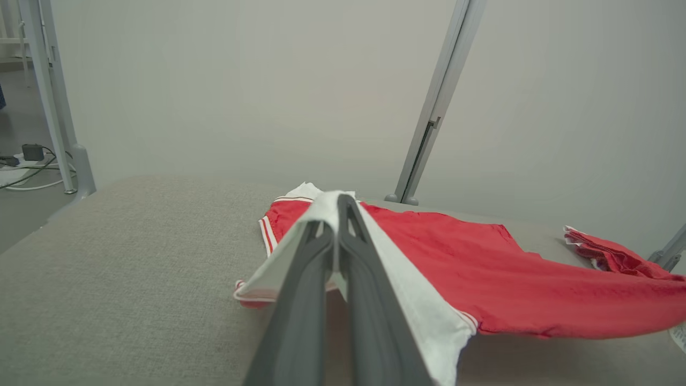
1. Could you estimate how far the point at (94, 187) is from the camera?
Roughly 83.5 centimetres
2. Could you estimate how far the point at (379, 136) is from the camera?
Roughly 76.6 centimetres
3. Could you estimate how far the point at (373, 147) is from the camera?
Roughly 78.1 centimetres
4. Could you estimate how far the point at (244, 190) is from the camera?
Roughly 48.2 centimetres
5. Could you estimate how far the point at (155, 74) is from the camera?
Roughly 67.8 centimetres
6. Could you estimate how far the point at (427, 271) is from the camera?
Roughly 32.9 centimetres
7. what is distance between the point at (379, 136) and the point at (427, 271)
Roughly 50.2 centimetres
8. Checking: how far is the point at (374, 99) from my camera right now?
Roughly 71.9 centimetres
